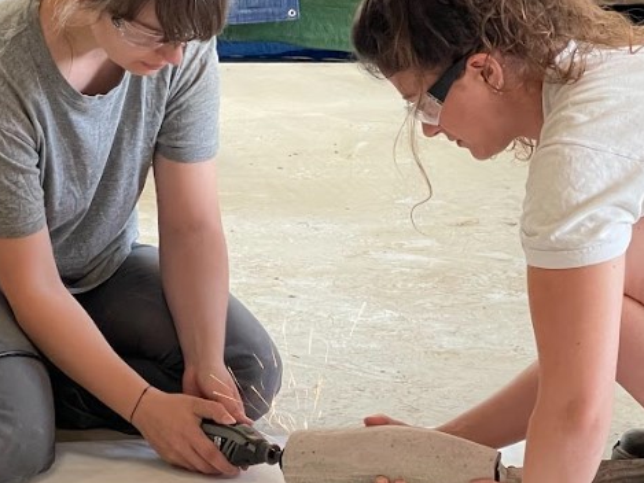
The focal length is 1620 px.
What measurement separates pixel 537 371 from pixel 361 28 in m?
0.54

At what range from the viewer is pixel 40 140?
2.04 meters

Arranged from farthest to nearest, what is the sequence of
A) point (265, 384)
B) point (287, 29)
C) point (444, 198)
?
1. point (287, 29)
2. point (444, 198)
3. point (265, 384)

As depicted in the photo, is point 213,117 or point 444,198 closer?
point 213,117

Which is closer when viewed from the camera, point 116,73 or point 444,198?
point 116,73

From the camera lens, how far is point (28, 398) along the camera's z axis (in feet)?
7.05

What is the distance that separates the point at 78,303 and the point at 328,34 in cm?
352

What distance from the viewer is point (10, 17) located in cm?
205

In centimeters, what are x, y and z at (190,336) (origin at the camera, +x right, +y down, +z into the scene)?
(-18, 13, 228)

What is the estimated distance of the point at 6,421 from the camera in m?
2.14

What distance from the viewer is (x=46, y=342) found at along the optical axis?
210 centimetres

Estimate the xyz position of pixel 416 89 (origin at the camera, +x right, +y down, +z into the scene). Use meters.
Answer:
(0.10, -0.16, 1.75)

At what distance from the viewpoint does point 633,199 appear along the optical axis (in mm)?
1699

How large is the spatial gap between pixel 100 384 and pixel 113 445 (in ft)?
0.82

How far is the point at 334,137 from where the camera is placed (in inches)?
177

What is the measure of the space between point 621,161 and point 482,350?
1186mm

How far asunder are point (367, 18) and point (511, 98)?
19 cm

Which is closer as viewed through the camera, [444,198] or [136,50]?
[136,50]

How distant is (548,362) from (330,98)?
338 cm

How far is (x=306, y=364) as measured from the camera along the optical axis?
2761 mm

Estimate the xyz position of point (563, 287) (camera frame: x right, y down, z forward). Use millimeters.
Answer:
(251, 48, 1677)

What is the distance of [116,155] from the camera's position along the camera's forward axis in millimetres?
2192

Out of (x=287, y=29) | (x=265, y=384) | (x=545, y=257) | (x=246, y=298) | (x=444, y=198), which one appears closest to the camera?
(x=545, y=257)
